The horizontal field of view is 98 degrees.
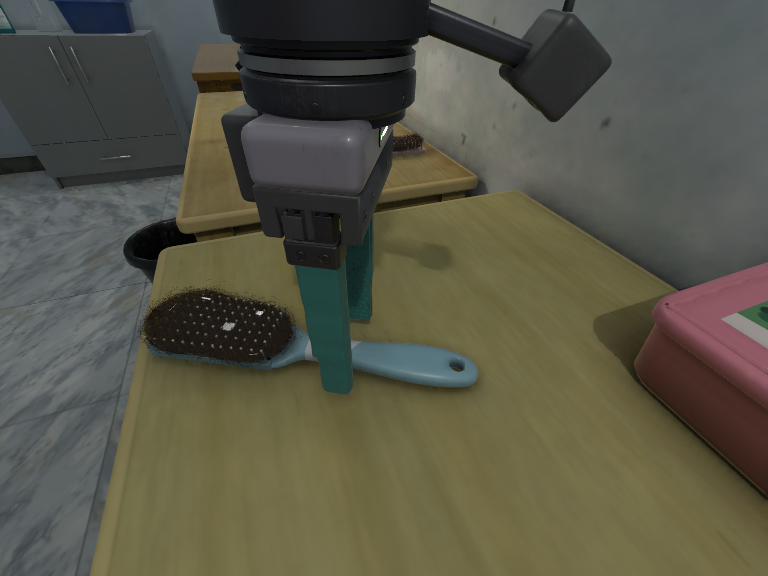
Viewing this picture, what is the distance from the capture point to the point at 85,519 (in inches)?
31.61

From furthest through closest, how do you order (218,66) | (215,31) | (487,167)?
(215,31) → (218,66) → (487,167)

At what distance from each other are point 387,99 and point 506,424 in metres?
0.19

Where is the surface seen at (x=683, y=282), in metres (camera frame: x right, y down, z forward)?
(0.280, -0.005, 0.310)

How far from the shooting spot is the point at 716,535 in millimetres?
162

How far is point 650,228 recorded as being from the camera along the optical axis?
32.7 cm

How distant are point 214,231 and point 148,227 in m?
1.10

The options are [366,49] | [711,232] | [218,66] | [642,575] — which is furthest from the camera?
[218,66]

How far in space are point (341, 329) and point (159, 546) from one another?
0.13 m

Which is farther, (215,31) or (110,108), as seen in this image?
(215,31)

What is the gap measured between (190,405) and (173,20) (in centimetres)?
294.8

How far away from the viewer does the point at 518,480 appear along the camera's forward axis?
0.18 metres

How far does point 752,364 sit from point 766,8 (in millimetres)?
250

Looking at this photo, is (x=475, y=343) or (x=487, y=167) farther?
(x=487, y=167)

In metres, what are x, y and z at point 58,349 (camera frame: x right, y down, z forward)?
(-1.163, 0.220, 1.186)

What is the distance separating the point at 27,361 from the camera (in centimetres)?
114.5

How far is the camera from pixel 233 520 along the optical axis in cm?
16.3

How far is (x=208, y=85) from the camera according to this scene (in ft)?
3.58

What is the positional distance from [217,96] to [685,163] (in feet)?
3.54

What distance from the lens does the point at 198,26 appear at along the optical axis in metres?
2.22

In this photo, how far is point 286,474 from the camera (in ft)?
0.59

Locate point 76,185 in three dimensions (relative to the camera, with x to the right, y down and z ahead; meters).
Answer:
(-2.037, -0.679, 2.199)

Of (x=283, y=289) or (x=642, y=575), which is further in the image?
(x=283, y=289)
